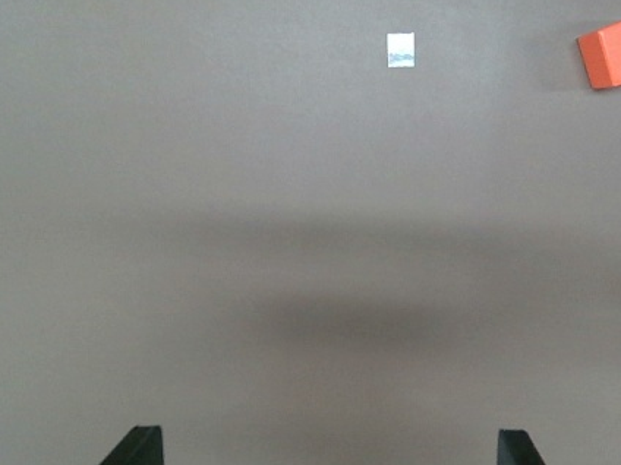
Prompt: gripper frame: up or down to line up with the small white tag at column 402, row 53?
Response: up

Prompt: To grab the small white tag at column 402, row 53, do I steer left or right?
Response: right

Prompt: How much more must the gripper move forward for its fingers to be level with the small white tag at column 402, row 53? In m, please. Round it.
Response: 0.37

